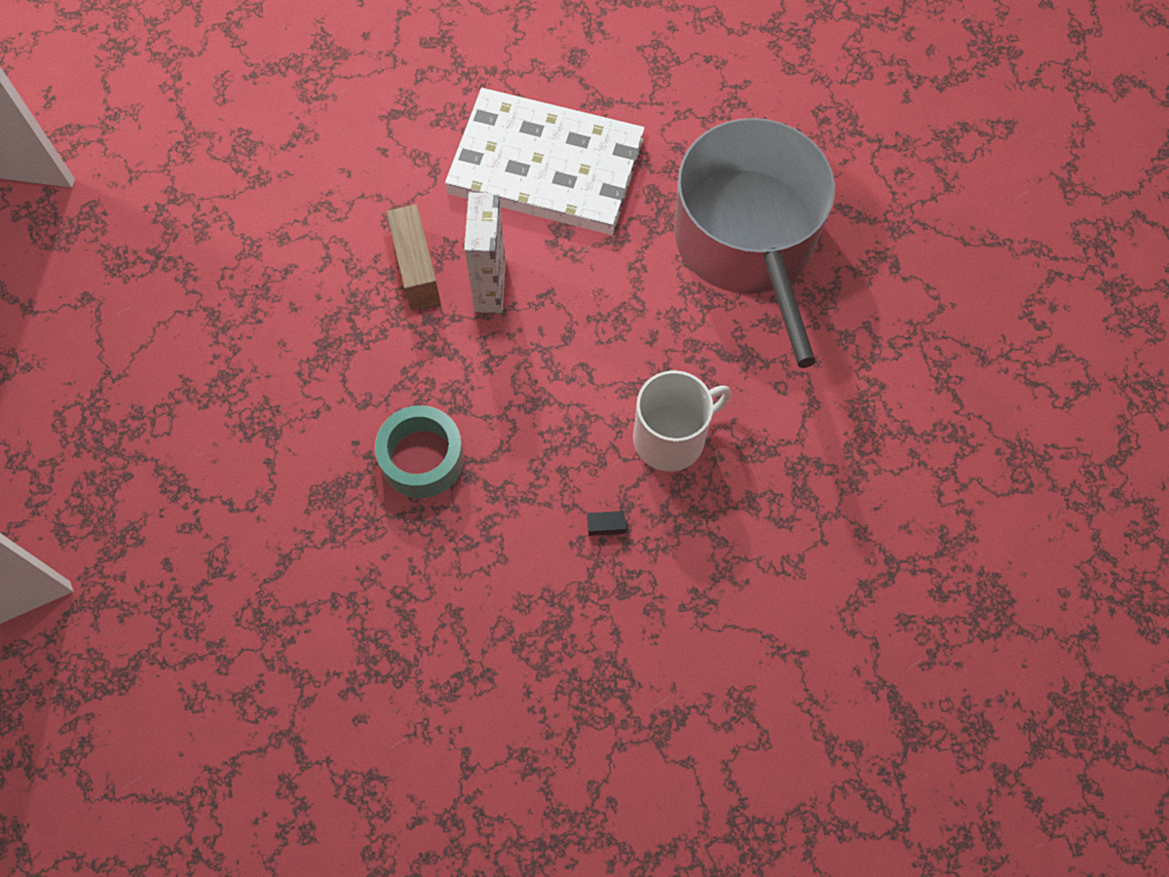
Now find how far the mug at <674, 417> is from the block at <606, 522>. (Unit: feet)
0.6 ft.
What's the distance from my viewpoint to the mug at <674, 417> in feet?
5.2 ft.
Tell me how far into the scene the block at <606, 522> sits, measured from the camera. (Unit: feet)
5.0 ft.
Tell me the distance from the viewpoint to the spot at <703, 171>. (Unit: feet)
5.6 ft.
Camera-to-spot at <729, 284> range in feet?
5.4 ft.
Please tell me the depth of the pot at <754, 209> as seen from the camera. (Unit: feet)
5.6 ft.
Nearer to camera: the spot at <809, 347>, or the book at <546, 160>?
The spot at <809, 347>.
